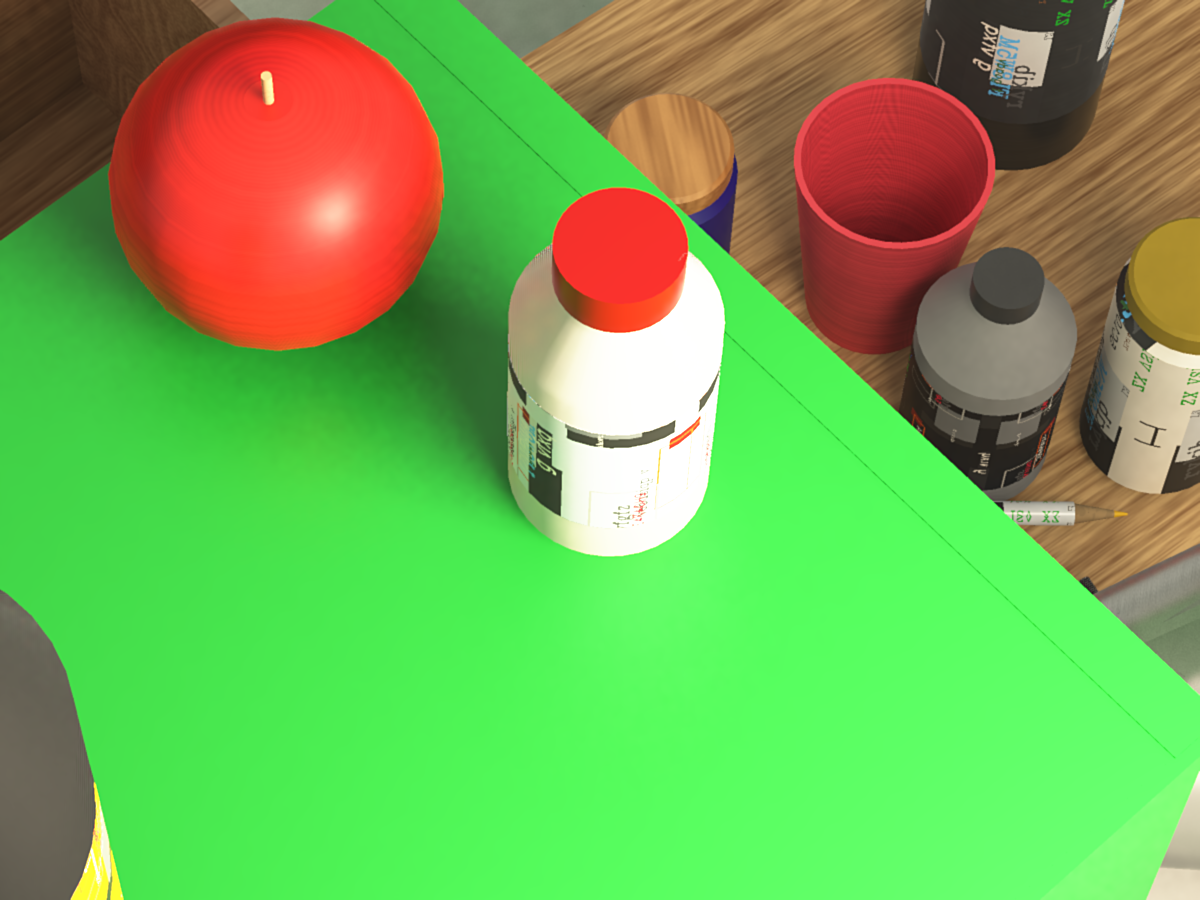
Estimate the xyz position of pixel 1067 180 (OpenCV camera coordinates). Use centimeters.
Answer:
(21.8, -12.6, 175.6)

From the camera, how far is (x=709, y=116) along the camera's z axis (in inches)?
65.00

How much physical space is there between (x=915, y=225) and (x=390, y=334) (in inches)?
31.65

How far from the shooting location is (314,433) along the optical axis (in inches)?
36.35

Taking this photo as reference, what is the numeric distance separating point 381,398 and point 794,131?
2.822 ft

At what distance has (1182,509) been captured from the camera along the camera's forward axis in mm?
1676

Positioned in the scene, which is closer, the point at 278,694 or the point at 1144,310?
the point at 278,694

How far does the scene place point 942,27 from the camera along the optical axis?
5.562ft

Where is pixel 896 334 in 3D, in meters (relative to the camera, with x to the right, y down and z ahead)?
(0.133, -0.052, 1.691)

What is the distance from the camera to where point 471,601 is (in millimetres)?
903

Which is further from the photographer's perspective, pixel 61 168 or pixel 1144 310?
pixel 1144 310

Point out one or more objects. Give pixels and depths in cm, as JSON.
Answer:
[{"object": "cup", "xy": [885, 192], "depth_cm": 170.3}]

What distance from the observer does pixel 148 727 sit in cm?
88.5

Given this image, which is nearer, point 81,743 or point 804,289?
point 81,743

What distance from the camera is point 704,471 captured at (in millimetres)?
902

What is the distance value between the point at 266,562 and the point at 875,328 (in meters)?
0.806

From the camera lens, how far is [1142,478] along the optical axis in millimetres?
1662

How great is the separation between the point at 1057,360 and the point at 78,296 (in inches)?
28.63
